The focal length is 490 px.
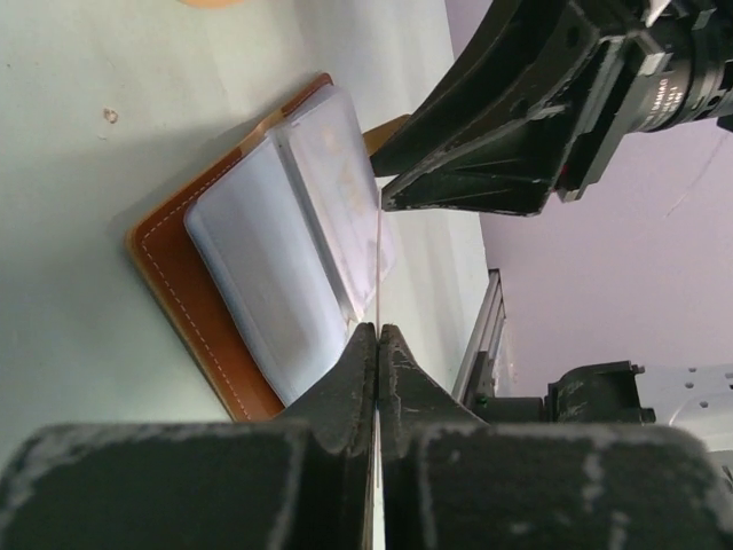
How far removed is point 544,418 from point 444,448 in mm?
445

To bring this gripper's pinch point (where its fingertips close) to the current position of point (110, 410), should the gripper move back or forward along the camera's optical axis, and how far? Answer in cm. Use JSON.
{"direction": "back", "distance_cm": 2.8}

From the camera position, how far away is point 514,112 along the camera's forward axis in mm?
197

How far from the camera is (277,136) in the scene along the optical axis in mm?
191

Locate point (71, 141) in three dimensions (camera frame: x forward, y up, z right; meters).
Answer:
(0.119, 0.032, -0.070)

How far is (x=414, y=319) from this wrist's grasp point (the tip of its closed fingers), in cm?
20.0

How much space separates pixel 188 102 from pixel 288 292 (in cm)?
7.2

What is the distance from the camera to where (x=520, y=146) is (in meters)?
0.223

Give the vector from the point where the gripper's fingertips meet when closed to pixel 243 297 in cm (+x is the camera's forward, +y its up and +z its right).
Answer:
(0.8, 1.1, -4.3)

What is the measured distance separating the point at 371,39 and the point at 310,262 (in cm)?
19.3

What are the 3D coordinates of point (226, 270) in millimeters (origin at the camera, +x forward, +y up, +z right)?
(149, 1, -42)

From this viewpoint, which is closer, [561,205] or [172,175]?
[172,175]

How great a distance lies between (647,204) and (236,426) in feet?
2.295

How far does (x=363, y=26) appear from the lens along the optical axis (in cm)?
30.9

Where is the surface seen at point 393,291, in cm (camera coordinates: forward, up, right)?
(31.3, -1.1, 1.7)

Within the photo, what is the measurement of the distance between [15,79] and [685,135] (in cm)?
66.9

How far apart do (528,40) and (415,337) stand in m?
0.199

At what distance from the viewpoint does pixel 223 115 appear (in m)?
0.173

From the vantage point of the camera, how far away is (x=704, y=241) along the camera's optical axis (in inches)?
24.00

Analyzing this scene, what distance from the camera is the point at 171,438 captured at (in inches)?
1.33

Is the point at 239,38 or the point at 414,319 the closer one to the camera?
the point at 239,38

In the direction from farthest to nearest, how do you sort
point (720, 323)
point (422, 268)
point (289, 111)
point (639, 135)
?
point (720, 323)
point (639, 135)
point (422, 268)
point (289, 111)

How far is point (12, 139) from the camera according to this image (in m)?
0.107

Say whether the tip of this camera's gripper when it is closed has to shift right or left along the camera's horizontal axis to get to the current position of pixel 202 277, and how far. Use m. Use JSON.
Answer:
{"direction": "left", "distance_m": 0.053}

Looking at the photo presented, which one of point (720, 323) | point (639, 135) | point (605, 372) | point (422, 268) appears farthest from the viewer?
point (720, 323)

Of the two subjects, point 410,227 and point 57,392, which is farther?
point 410,227

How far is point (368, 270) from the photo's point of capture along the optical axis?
0.249 m
